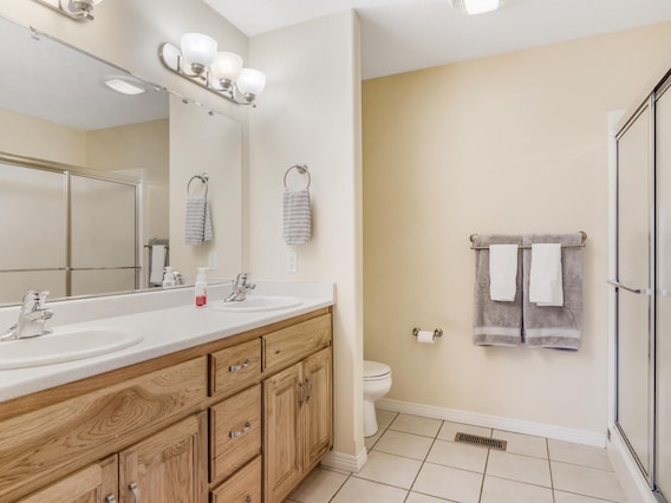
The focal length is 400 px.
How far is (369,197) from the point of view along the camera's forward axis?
2985mm

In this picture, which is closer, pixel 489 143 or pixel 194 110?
pixel 194 110

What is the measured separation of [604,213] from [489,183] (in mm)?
665

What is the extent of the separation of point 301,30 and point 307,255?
50.8 inches

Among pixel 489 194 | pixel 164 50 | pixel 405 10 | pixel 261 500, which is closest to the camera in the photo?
pixel 261 500

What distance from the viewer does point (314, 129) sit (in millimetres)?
2216

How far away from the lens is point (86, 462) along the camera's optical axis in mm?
903

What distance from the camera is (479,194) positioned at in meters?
2.69

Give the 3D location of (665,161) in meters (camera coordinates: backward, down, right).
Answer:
(-1.56, -0.35, 1.26)

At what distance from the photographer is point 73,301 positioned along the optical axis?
1.42 meters

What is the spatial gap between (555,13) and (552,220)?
115 cm

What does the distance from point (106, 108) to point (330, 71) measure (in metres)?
1.16

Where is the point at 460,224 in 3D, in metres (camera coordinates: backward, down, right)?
(-2.73, -0.18, 0.85)

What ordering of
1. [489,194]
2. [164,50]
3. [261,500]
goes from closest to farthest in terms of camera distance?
[261,500] → [164,50] → [489,194]

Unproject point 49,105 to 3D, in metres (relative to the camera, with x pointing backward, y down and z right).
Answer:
(-1.41, -0.53, -1.05)

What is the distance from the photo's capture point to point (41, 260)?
1.36 metres

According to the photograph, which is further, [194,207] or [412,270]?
[412,270]

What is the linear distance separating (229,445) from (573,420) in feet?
7.11

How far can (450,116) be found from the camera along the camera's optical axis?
2759 millimetres

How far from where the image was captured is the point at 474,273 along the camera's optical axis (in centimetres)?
269

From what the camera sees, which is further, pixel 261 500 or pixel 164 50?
pixel 164 50

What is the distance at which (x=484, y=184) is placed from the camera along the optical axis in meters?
2.67

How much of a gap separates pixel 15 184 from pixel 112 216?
0.36 meters
